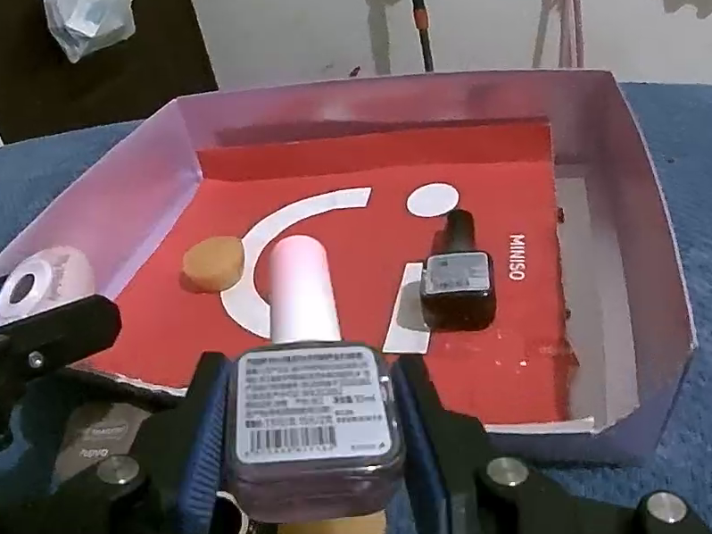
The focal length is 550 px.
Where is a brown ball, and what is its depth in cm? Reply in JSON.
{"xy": [216, 260], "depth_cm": 31.2}
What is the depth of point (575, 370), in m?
0.21
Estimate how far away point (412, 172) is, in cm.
35.8
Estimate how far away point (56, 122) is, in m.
1.07
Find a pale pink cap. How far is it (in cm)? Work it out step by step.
Pixel: (300, 285)
Edge pixels: (269, 290), (332, 287)
Apparent span = sqrt((332 - 269)**2 + (290 - 287)**2) = 63 px
Physical span ~ 1.6 cm
Distance = focal length * physical span / apparent span = 550 * 1.6 / 63 = 14.0 cm
